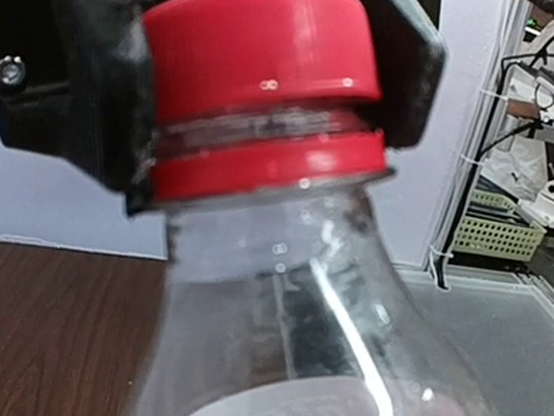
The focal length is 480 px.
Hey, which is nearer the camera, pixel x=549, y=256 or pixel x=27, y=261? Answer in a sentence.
I'd say pixel x=27, y=261.
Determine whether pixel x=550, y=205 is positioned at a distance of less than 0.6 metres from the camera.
No
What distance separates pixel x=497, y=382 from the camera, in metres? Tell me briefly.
Around 0.545 metres.
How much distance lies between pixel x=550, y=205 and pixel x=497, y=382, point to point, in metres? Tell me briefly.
Estimated: 0.847 metres.
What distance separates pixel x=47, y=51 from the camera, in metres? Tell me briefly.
About 0.080 metres.
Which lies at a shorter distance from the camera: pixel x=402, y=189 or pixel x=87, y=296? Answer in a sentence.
Pixel x=87, y=296 is the nearer one.
